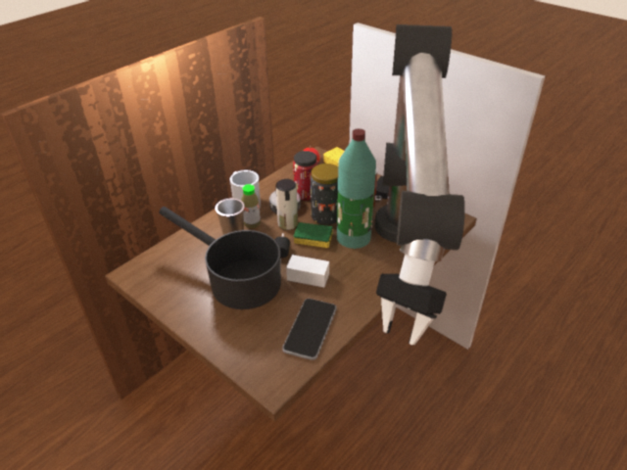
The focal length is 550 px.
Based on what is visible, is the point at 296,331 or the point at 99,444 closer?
the point at 296,331

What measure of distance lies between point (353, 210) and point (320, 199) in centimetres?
12.5

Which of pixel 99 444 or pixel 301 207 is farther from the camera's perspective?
pixel 99 444

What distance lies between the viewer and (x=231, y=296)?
122.1 centimetres

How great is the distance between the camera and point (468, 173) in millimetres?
1666

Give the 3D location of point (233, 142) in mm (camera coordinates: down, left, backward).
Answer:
(-302, 260, -1795)

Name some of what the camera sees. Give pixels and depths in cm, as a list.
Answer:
- pot (238, 264): 135.4 cm
- bottle (251, 207): 142.1 cm
- jar (304, 172): 149.0 cm

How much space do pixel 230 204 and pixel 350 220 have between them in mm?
307

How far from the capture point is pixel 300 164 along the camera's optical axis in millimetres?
1481

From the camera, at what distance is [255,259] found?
1366 mm

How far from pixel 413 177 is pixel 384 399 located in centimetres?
110.0

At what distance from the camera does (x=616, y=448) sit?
5.783ft

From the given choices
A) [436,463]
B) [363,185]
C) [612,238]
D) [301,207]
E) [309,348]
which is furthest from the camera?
[612,238]

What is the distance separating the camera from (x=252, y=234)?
1.316 meters

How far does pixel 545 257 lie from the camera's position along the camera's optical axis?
2452 millimetres

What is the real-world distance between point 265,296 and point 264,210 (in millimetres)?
354

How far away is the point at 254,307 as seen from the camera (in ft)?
4.098

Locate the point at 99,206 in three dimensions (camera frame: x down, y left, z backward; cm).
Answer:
(-7.9, 58.3, -150.1)
